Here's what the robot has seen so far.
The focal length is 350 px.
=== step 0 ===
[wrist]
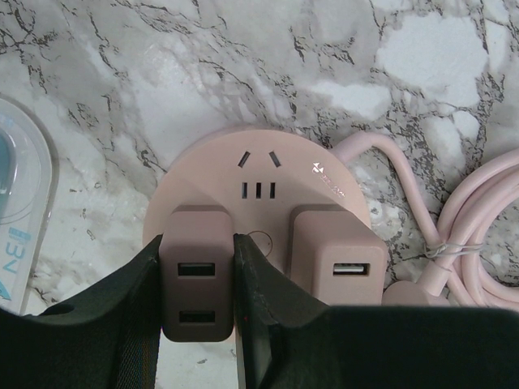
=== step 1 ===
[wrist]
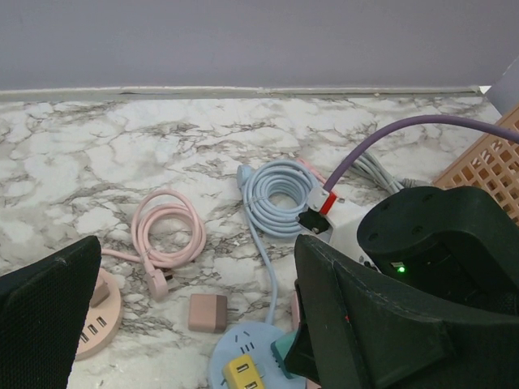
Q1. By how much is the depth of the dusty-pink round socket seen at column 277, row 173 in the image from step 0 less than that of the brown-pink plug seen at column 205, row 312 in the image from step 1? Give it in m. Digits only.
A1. 0.27

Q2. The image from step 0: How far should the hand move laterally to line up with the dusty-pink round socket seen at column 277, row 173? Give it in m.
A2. right by 0.03

